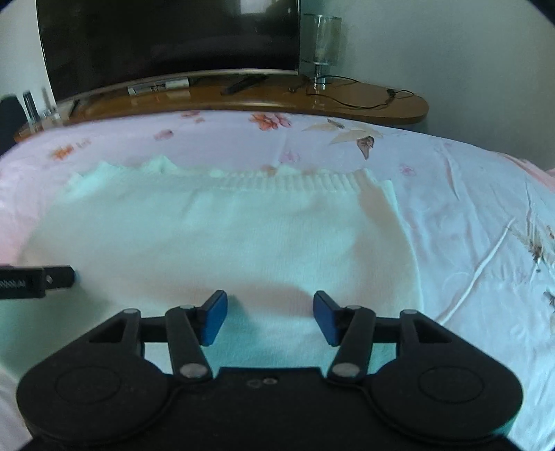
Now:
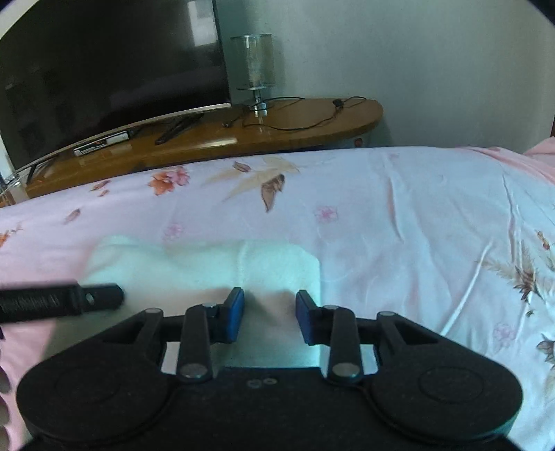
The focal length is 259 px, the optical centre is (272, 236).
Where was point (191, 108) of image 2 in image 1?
[258, 68]
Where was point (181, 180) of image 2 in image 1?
[282, 123]
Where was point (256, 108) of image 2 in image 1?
[315, 81]
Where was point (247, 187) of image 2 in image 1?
[345, 139]
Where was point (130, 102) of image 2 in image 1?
[199, 52]
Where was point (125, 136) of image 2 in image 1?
[186, 82]
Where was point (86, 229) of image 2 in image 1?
[188, 146]
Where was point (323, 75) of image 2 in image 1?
[380, 65]
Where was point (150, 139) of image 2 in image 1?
[213, 89]
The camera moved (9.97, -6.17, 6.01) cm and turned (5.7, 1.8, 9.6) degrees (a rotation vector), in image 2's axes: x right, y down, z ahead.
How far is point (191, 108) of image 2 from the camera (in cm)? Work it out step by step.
Same point in image 1: (258, 68)
Lens distortion: too large to triangulate
Depth ≈ 69.7 cm
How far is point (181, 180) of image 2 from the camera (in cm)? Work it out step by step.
Same point in image 1: (282, 123)
Lens distortion: too large to triangulate
Depth ≈ 32.6 cm
